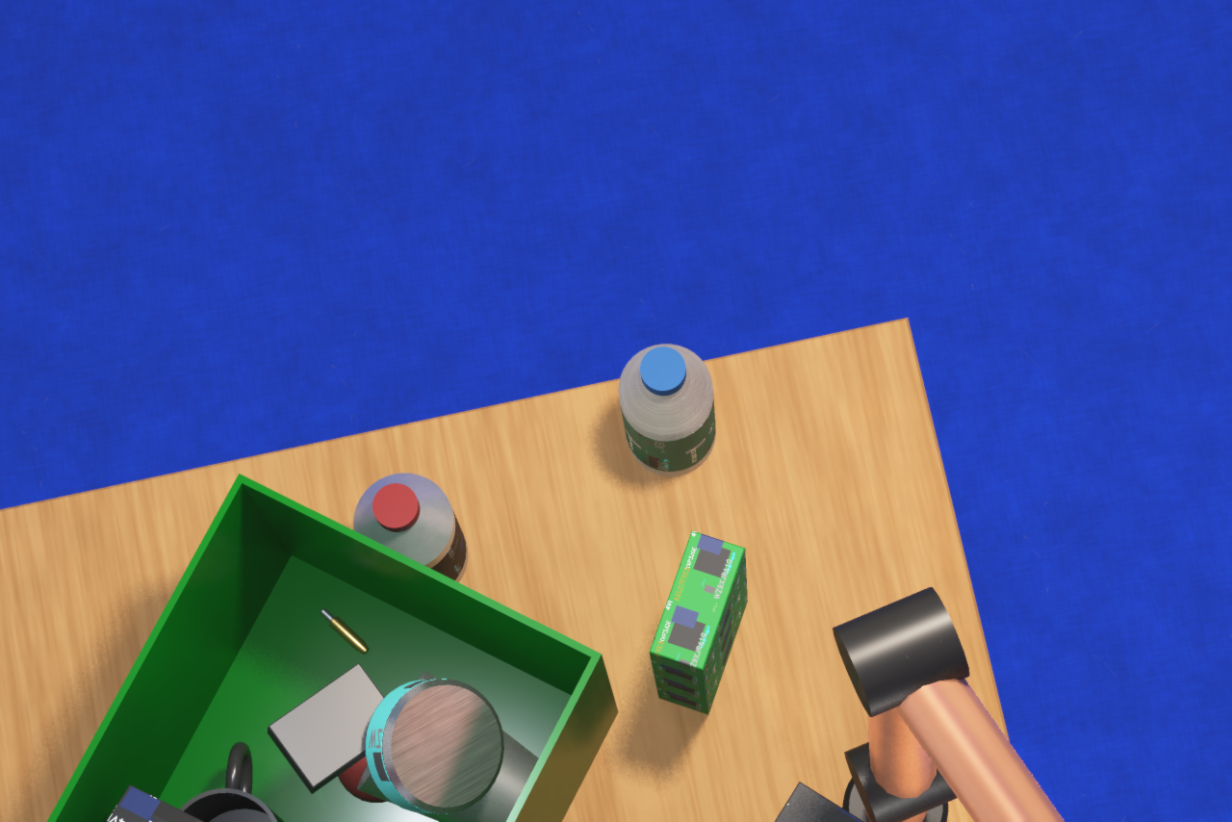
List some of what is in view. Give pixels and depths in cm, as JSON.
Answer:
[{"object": "mug", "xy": [233, 794], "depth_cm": 215.1}, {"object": "can", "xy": [434, 746], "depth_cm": 204.1}]

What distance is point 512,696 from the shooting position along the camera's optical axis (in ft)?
7.341

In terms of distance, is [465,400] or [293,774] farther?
[465,400]

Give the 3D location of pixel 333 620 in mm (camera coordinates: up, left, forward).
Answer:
(-145, 196, 2248)

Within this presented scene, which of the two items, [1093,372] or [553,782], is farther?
[1093,372]

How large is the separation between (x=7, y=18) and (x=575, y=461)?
48.23 inches

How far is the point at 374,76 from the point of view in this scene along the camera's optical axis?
10.604 ft

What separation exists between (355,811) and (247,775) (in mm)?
79

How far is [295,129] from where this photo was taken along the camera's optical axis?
322.2 centimetres

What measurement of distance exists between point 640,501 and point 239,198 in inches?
41.31

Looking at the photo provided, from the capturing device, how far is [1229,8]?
320.7 centimetres

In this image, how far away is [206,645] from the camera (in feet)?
7.096

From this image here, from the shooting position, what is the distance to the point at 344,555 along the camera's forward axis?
2.142m

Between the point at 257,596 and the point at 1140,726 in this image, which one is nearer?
the point at 257,596

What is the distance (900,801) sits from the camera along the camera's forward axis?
6.575 feet

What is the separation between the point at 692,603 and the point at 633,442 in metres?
0.186

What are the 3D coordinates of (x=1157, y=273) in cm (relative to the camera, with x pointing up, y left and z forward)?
(13.3, -52.5, 314.1)

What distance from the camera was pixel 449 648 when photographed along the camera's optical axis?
7.376ft
